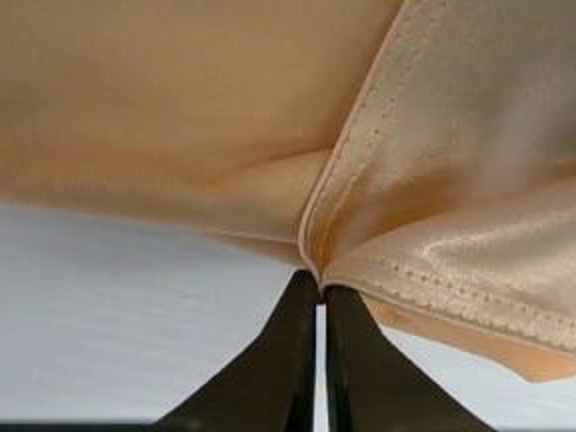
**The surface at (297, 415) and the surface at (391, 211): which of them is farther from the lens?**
The surface at (391, 211).

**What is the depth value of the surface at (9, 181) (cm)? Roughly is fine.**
Somewhere near 14 cm.

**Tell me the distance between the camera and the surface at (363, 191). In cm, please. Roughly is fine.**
Approximately 14 cm.

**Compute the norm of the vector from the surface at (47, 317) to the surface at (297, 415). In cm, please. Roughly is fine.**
I get 9 cm.

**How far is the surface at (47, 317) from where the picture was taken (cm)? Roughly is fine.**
16 cm or so.

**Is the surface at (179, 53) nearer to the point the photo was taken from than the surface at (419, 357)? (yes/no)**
Yes

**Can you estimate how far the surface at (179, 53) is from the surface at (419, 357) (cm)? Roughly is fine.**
That's roughly 9 cm.

